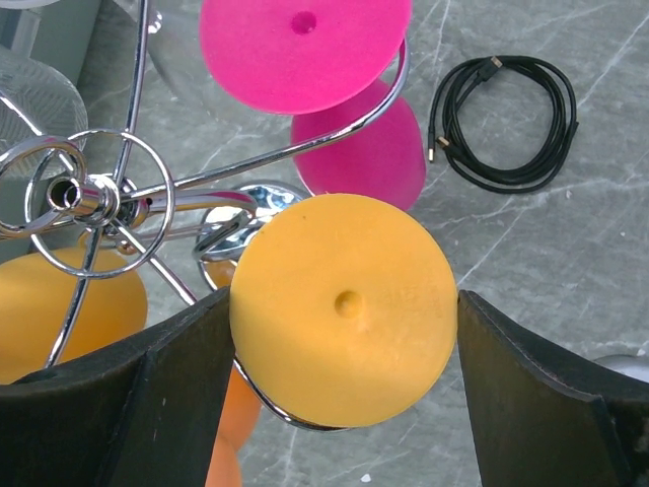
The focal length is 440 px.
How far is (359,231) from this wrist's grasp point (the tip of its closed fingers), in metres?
0.022

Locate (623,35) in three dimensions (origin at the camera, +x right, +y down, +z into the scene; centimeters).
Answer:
(34.9, -24.4, 47.9)

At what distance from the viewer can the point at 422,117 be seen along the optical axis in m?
0.487

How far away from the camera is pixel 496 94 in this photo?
48.4cm

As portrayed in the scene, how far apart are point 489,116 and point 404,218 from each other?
39.3 centimetres

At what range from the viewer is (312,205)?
15.1cm

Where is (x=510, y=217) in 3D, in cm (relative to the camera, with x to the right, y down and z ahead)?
(20.9, -2.9, 47.7)

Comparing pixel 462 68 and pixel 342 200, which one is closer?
pixel 342 200

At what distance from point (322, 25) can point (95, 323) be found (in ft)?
0.689

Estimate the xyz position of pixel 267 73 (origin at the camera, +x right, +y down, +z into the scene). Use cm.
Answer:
(-1.9, -5.9, 15.3)

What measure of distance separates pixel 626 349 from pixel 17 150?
0.558 m

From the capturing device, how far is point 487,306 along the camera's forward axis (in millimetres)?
119

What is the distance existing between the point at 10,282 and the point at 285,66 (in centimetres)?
18.8

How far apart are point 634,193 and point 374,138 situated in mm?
404

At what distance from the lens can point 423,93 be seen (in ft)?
1.606

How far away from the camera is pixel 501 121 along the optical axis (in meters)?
0.483

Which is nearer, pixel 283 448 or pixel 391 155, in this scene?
pixel 391 155

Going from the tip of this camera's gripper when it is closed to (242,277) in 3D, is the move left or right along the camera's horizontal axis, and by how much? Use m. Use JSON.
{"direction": "left", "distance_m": 0.034}

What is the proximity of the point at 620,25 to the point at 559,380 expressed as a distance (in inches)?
22.89

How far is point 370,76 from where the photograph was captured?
0.144 metres

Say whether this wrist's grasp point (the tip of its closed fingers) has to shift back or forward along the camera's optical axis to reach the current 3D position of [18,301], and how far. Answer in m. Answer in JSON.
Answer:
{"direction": "forward", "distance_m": 0.082}

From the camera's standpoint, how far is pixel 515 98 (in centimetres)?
48.3

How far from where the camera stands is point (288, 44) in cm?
15.6

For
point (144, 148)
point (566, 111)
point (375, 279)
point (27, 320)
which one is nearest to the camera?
point (375, 279)

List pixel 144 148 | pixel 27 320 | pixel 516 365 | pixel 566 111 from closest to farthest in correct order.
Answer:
pixel 516 365, pixel 144 148, pixel 27 320, pixel 566 111

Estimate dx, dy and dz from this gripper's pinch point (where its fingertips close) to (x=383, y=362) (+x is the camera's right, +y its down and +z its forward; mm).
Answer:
(11, 20, -8)
